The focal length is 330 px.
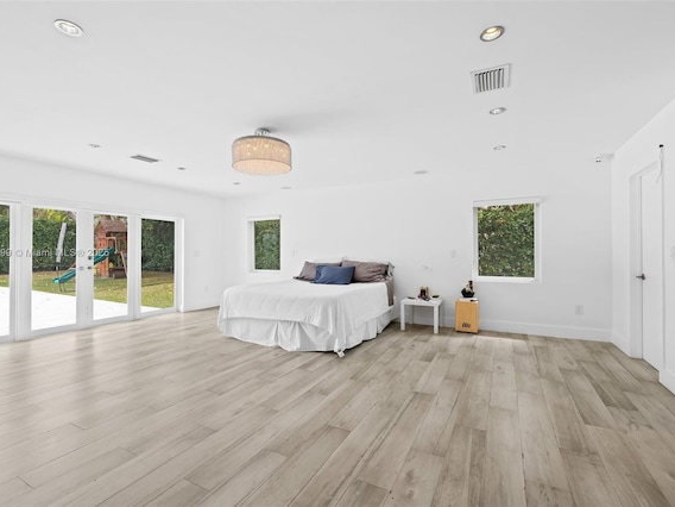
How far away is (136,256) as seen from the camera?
576cm

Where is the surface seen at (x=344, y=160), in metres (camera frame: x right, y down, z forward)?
(0.09, -1.24, 4.38)

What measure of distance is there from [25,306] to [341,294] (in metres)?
4.25

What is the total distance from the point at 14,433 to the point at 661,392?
4.75 m

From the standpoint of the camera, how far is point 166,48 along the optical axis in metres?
2.01

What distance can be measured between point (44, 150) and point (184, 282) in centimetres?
320

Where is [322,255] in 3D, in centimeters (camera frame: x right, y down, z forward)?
(-28, 3, 624)

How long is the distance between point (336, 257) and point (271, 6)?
4629 mm

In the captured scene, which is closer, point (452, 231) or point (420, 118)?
point (420, 118)

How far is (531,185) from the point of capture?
4682 millimetres

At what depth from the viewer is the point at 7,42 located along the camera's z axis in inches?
76.9

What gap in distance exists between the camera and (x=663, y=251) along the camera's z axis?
2904mm

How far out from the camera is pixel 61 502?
1.51 metres

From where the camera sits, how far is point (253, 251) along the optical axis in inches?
286

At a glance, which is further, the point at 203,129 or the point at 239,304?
the point at 239,304

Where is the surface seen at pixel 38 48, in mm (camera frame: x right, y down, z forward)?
(-1823, -1251, 2011)

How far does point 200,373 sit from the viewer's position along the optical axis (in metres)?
3.17

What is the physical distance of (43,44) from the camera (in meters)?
1.98

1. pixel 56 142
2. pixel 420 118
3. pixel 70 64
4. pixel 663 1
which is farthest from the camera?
pixel 56 142

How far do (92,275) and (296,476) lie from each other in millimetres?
5075

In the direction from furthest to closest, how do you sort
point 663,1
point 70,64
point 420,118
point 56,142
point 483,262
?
point 483,262
point 56,142
point 420,118
point 70,64
point 663,1

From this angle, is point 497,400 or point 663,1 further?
point 497,400

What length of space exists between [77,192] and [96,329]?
6.80 feet
